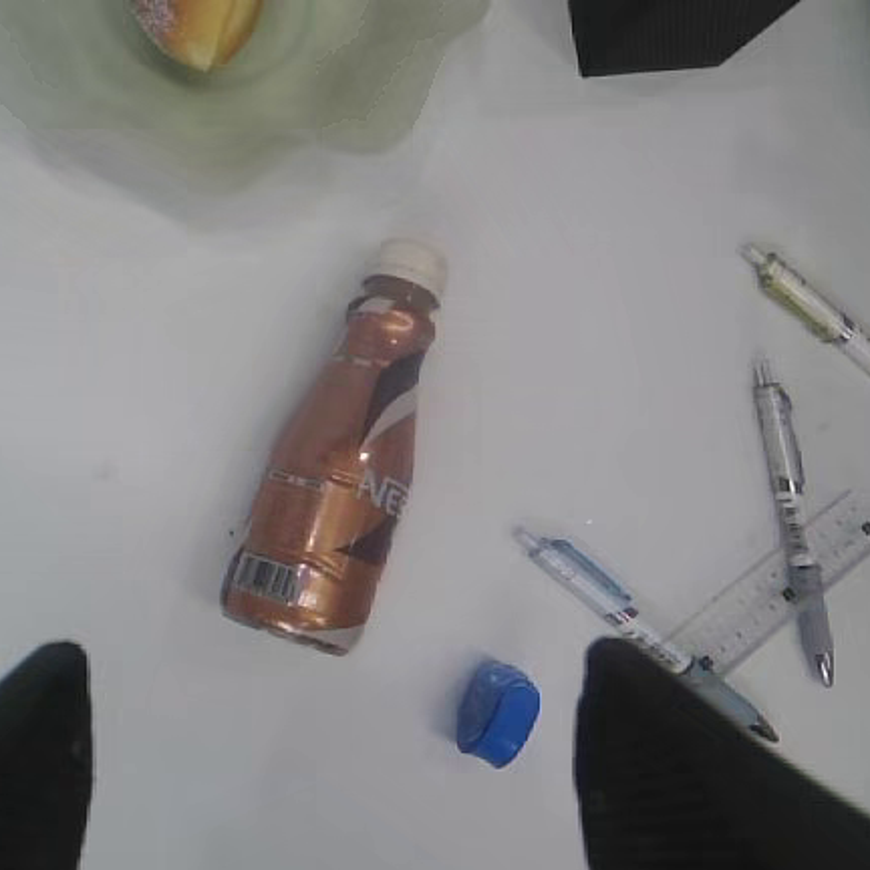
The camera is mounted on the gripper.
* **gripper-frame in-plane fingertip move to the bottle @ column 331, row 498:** Right by 0.1 centimeters, then down by 7.4 centimeters.
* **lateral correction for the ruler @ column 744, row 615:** Right.
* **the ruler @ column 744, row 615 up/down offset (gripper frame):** Down by 15.4 centimeters.
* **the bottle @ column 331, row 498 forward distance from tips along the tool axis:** 23.2 centimeters.
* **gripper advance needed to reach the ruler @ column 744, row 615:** 28.6 centimeters.
